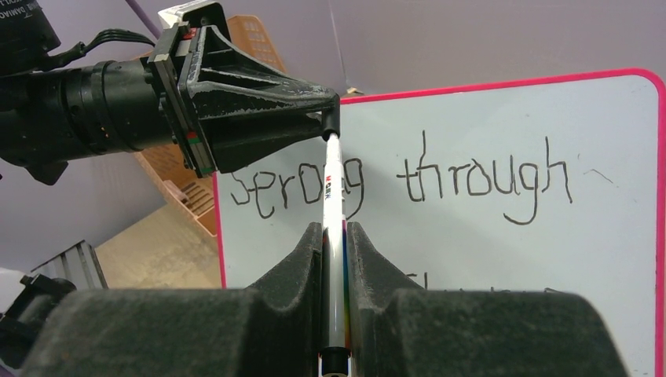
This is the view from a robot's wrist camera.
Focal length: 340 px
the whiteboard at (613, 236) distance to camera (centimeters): 28.4
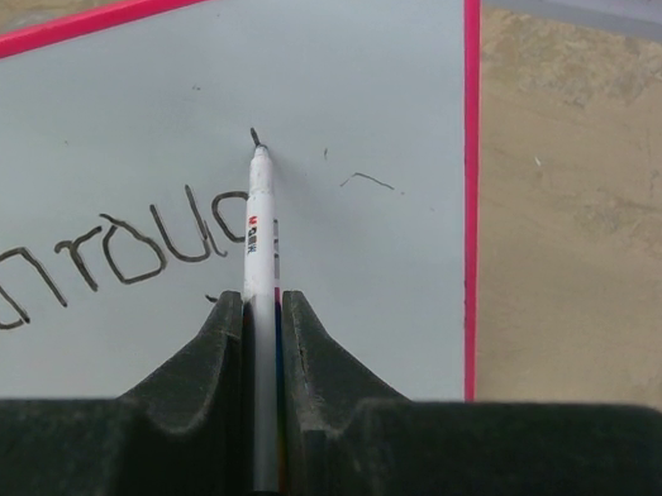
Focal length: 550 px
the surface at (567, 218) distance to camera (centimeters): 43.9
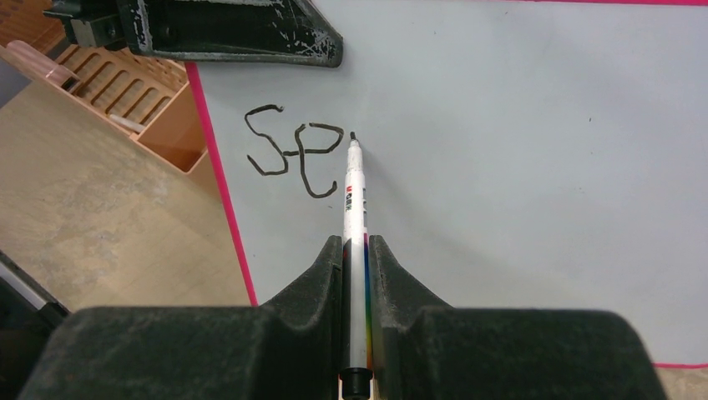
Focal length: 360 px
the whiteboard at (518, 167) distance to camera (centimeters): 20.7
